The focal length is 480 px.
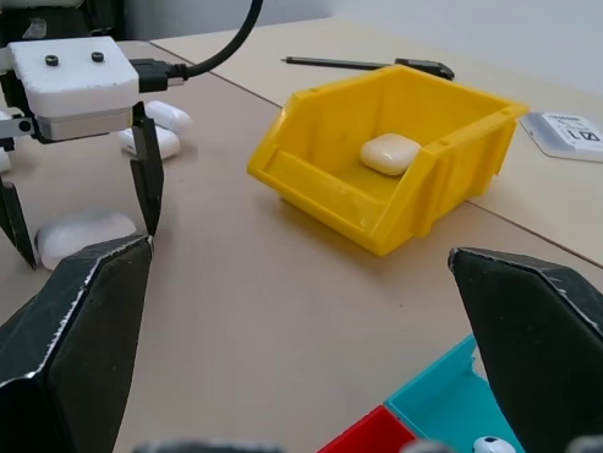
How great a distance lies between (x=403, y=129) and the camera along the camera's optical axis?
418 mm

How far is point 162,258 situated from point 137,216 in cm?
4.7

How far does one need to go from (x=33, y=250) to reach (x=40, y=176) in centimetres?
10.6

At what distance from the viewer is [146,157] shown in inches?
10.83

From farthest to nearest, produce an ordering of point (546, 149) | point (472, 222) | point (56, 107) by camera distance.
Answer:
point (546, 149) → point (472, 222) → point (56, 107)

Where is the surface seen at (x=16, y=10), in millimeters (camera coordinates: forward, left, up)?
(228, 141, 107)

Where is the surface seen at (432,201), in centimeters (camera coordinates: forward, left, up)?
(31.2, -8.2, 1.6)

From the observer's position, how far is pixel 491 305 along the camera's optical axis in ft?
0.29

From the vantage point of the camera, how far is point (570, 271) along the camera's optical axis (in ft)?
0.25

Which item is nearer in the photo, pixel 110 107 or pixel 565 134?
pixel 110 107

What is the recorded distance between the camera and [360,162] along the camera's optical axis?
0.41 metres

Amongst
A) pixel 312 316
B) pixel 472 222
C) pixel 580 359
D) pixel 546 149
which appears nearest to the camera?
pixel 580 359

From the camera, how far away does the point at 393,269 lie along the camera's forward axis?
31.4 centimetres

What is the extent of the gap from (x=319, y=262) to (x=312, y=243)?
20mm

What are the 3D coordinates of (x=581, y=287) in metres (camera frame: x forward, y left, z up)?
(0.073, -0.041, -0.009)

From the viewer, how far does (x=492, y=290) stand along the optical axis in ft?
0.29

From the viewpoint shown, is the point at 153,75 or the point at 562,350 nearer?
the point at 562,350

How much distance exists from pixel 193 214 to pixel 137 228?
4.2cm

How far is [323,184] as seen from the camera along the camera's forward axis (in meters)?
0.31

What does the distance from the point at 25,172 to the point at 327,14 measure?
675 millimetres

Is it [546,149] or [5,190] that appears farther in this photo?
[546,149]

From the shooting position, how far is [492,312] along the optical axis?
0.09m
